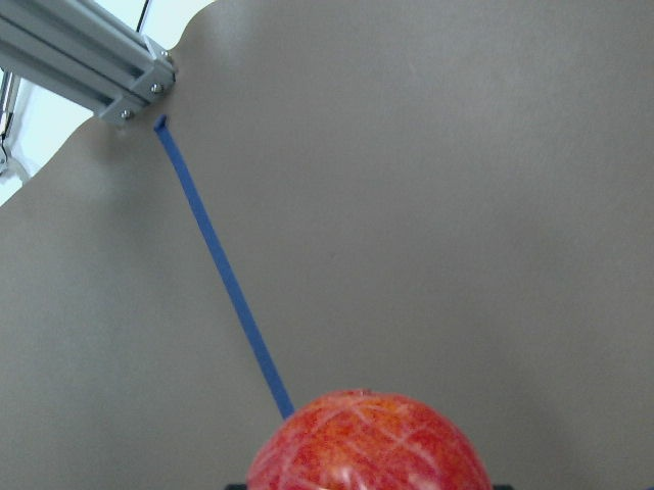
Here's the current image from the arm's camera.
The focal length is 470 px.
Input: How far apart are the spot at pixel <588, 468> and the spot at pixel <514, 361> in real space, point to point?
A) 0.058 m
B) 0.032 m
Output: A
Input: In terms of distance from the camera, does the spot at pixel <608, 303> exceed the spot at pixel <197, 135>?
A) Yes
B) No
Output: B
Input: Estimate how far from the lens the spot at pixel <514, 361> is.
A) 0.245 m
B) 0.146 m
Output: A
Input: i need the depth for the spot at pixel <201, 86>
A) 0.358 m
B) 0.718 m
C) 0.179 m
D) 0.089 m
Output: A
